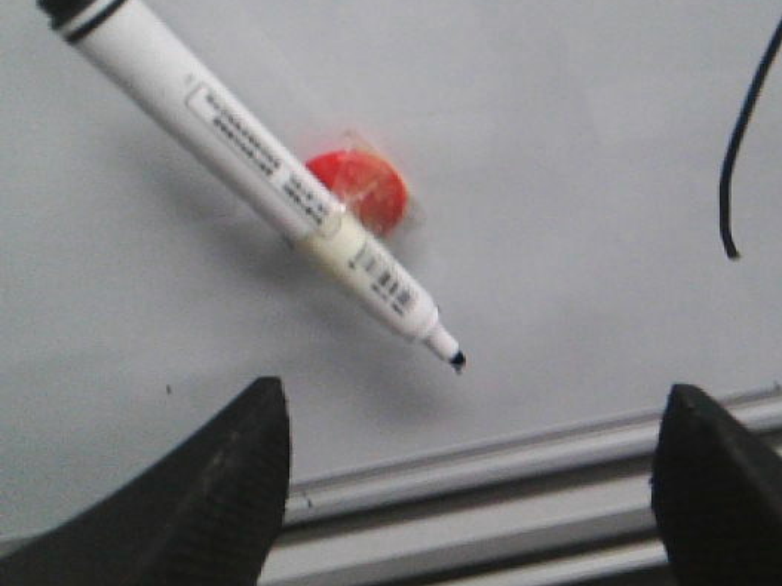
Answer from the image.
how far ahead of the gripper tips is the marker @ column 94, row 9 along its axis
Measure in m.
0.040 m
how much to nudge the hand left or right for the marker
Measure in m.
0.067 m to the left
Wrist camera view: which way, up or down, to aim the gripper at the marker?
Up
